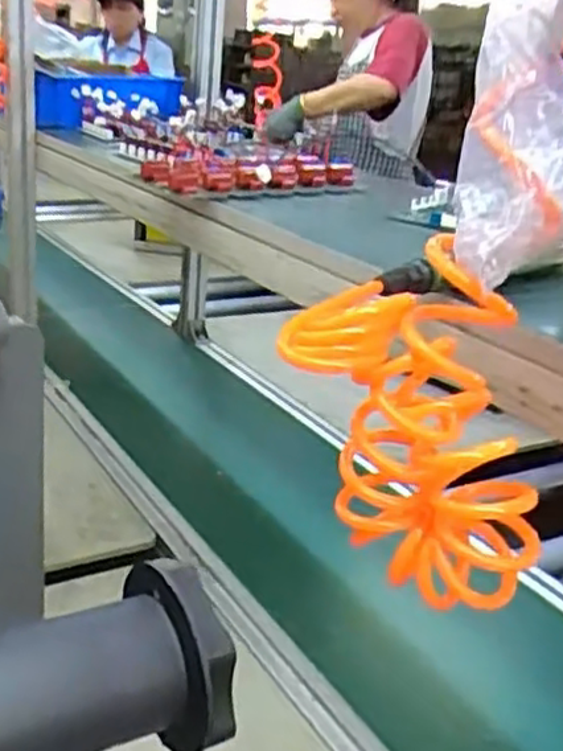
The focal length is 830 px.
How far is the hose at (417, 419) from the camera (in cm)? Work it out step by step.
Endpoints: (376, 281), (494, 611)
True span ≈ 20.9 cm
Apparent span = √((494 - 376)² + (611 - 281)²) = 350 px
Depth = focal length · true span / apparent span = 830 · 20.9 / 350 = 49.6 cm
